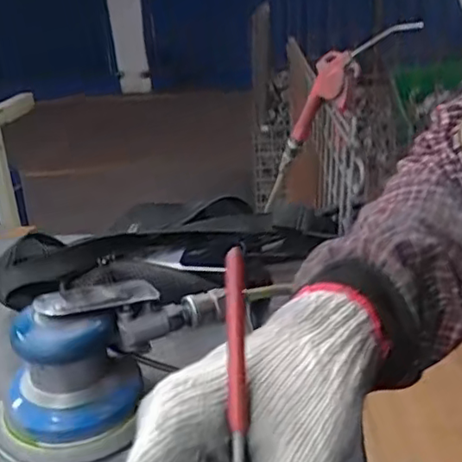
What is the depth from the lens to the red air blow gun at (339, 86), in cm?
75.5
